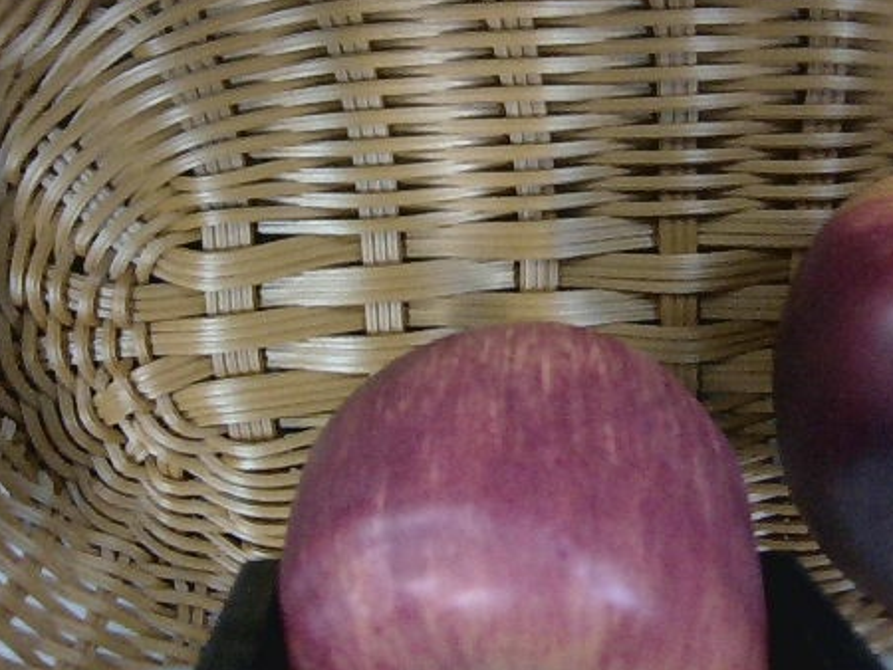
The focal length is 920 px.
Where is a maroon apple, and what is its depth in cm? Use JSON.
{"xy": [518, 552], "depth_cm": 11.6}
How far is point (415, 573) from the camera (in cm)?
11.7
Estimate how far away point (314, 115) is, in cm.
19.2
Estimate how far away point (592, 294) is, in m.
0.208
